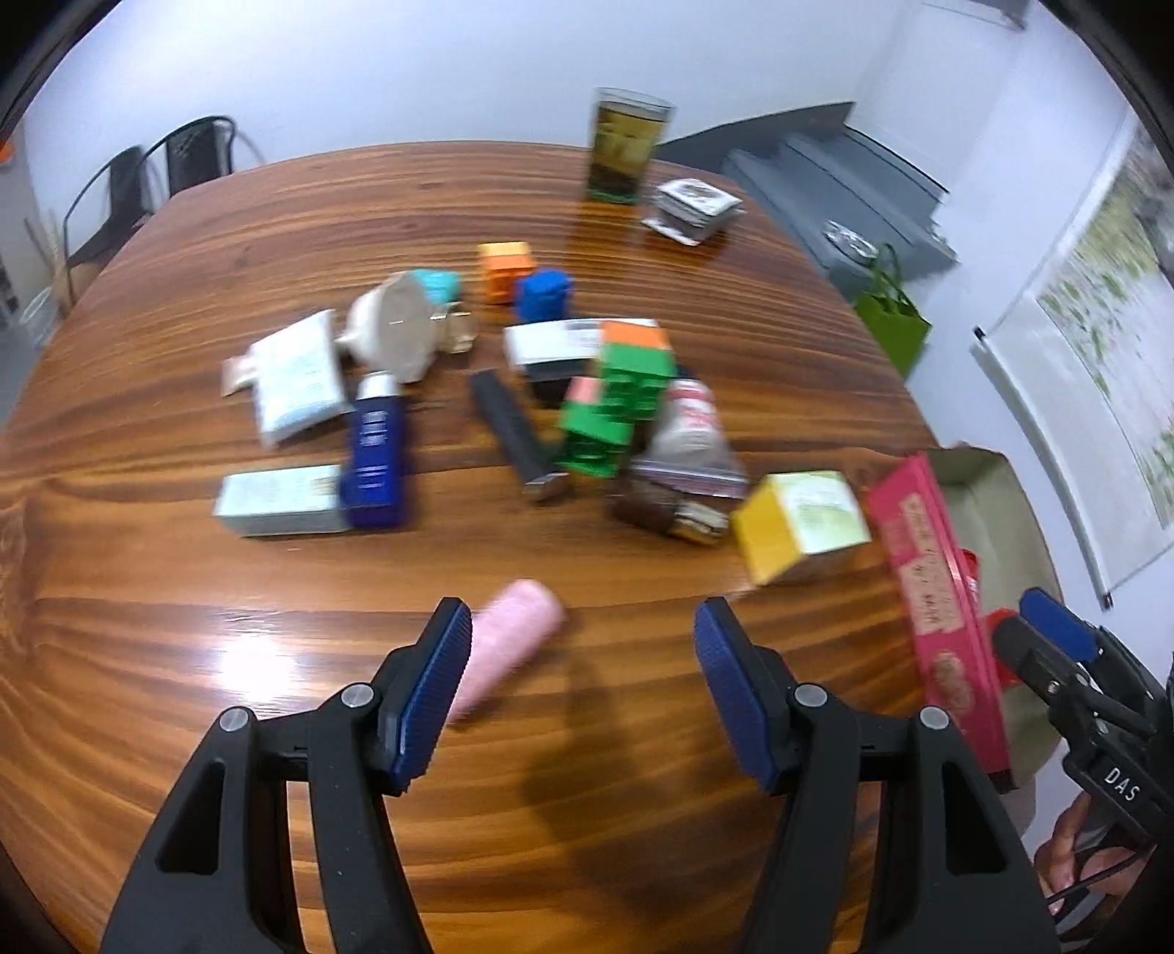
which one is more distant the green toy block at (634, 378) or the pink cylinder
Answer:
green toy block
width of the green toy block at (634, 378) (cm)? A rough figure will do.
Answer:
3
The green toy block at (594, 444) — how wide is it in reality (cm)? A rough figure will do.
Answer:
3
